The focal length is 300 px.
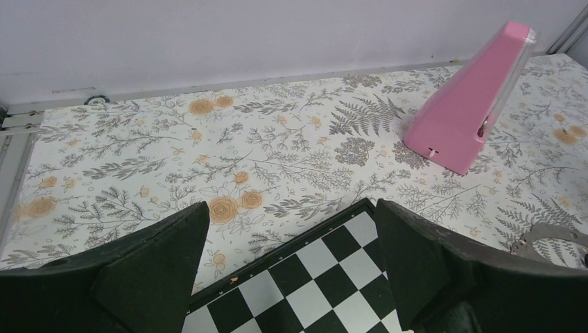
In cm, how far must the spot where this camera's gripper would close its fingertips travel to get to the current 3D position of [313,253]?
20.8

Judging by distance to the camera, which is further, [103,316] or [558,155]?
[558,155]

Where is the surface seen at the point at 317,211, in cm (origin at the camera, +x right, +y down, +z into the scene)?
(3.0, 5.6, 39.8)

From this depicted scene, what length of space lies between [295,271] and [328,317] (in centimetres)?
5.7

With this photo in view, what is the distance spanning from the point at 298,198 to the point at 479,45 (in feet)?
1.925

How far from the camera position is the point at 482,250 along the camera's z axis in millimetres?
83

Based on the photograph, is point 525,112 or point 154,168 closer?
point 154,168

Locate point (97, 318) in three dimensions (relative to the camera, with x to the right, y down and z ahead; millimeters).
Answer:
(-45, 34, 67)

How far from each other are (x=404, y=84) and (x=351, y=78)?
106mm

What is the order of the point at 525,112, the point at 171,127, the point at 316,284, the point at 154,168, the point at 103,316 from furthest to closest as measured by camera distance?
the point at 525,112, the point at 171,127, the point at 154,168, the point at 316,284, the point at 103,316

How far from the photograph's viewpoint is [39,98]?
489 millimetres

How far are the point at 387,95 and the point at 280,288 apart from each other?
0.410 meters

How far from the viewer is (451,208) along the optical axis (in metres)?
0.420

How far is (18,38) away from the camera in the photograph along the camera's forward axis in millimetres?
417

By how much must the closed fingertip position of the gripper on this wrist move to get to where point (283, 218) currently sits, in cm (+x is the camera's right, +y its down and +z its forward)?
(-1.4, 4.4, 23.9)

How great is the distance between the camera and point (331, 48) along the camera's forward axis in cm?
57.2

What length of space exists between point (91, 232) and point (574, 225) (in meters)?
0.646

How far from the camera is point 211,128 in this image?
18.59 inches

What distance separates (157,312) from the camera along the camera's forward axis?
0.095 m

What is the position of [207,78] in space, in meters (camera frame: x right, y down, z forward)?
(-0.162, -0.168, 0.549)

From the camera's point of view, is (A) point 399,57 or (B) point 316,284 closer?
(B) point 316,284

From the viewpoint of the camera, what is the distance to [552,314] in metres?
0.051

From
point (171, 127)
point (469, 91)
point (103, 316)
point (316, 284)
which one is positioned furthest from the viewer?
point (171, 127)

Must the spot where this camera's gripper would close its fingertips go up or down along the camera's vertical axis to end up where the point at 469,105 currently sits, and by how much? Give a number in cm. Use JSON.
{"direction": "up", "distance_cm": 10.4}

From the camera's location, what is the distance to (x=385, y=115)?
1.727 feet

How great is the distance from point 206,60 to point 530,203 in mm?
564

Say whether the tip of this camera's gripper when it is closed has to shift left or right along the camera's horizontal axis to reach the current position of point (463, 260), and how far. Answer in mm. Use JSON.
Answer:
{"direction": "right", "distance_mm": 44}
